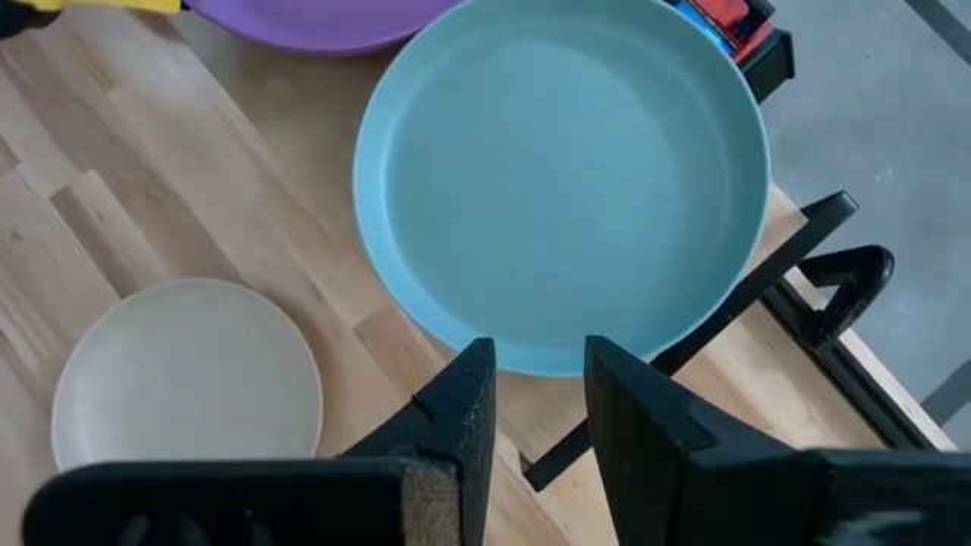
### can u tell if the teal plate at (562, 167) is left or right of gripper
right

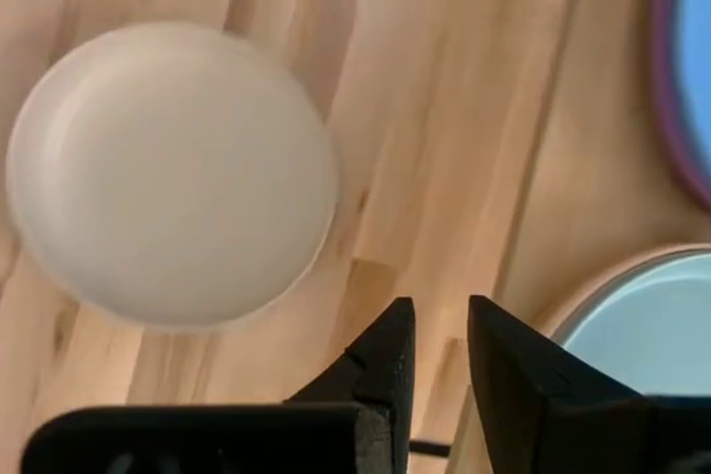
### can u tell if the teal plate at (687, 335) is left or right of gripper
right

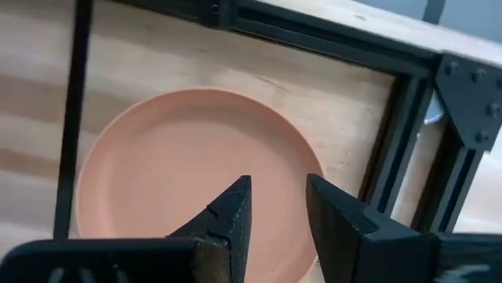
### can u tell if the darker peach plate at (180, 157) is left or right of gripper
left

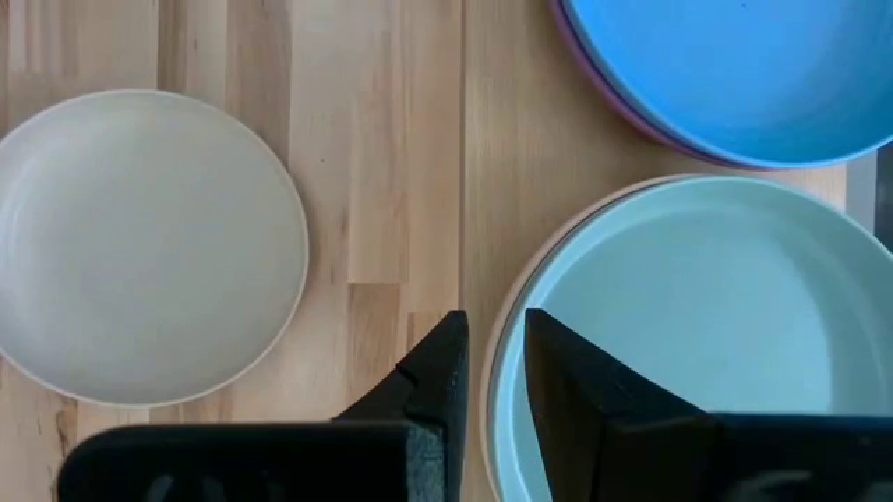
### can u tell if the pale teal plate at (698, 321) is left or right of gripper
right

